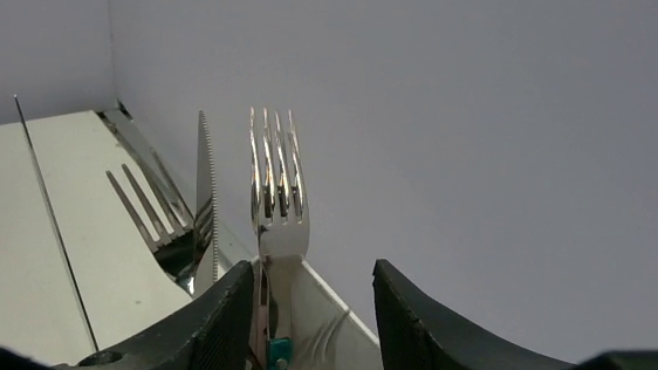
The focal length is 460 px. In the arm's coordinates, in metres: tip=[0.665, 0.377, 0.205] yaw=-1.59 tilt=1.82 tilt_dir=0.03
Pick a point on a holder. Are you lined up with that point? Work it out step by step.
Holder: pixel (338, 357)
Where the gripper would land if lowered straight down: below the image
Offset right in the image ≈ 0.024 m
Offset up in the image ≈ 0.017 m
Image right, in the arm's axes = (cos(yaw), sin(yaw)) = (cos(-1.59), sin(-1.59)) = (-0.019, -1.000)
Image up, in the arm's axes = (-sin(yaw), cos(yaw)) = (1.000, -0.019)
Move = offset right · image right + offset up · image up = 0.024 · (-0.019, -1.000) + 0.017 · (1.000, -0.019) = (0.017, -0.024) m
Goal = tip + move = (0.665, 0.377) + (0.017, -0.024) = (0.682, 0.353) m
Distance to move = √(0.017² + (-0.024)²) = 0.029 m
Lined up (within 0.02 m)? 0.029 ≥ 0.02, so no
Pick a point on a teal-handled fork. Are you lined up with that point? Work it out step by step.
Teal-handled fork: pixel (279, 191)
Where the gripper would land if lowered straight down: below the image
Offset right in the image ≈ -0.013 m
Offset up in the image ≈ 0.065 m
Image right, in the arm's axes = (cos(yaw), sin(yaw)) = (cos(-1.59), sin(-1.59)) = (-0.019, -1.000)
Image up, in the arm's axes = (-sin(yaw), cos(yaw)) = (1.000, -0.019)
Move = offset right · image right + offset up · image up = -0.013 · (-0.019, -1.000) + 0.065 · (1.000, -0.019) = (0.065, 0.012) m
Goal = tip + move = (0.665, 0.377) + (0.065, 0.012) = (0.730, 0.389) m
Distance to move = √(0.065² + 0.012²) = 0.066 m
Lined up (within 0.02 m)? 0.066 ≥ 0.02, so no
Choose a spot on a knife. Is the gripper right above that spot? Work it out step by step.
Knife: pixel (204, 199)
Where the gripper would land if lowered straight down: below the image
Offset right in the image ≈ -0.046 m
Offset up in the image ≈ 0.059 m
Image right, in the arm's axes = (cos(yaw), sin(yaw)) = (cos(-1.59), sin(-1.59)) = (-0.019, -1.000)
Image up, in the arm's axes = (-sin(yaw), cos(yaw)) = (1.000, -0.019)
Move = offset right · image right + offset up · image up = -0.046 · (-0.019, -1.000) + 0.059 · (1.000, -0.019) = (0.060, 0.045) m
Goal = tip + move = (0.665, 0.377) + (0.060, 0.045) = (0.725, 0.422) m
Distance to move = √(0.060² + 0.045²) = 0.075 m
Lined up (within 0.02 m)? 0.075 ≥ 0.02, so no
